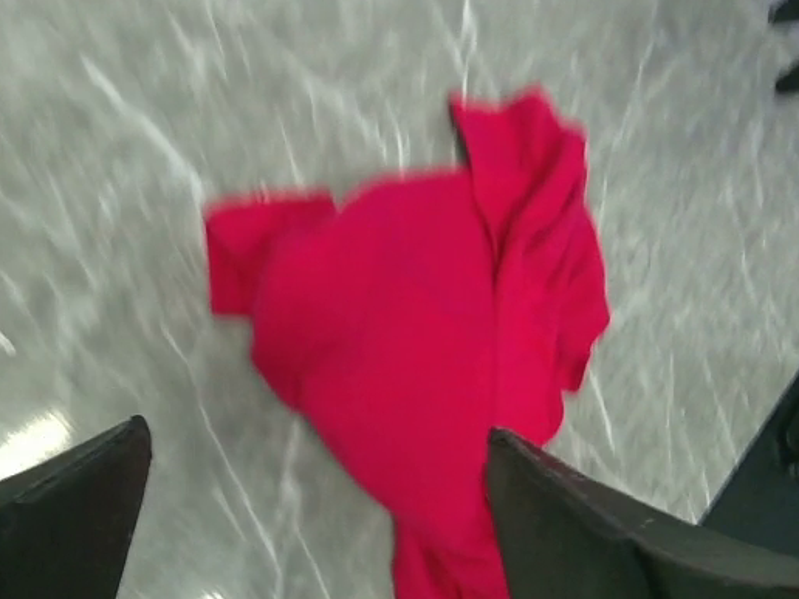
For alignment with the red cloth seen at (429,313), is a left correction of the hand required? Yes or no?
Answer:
no
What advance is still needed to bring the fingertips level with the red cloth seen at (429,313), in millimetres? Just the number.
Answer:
169
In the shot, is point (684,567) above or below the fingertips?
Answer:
below
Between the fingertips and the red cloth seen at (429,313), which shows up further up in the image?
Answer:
the red cloth seen at (429,313)
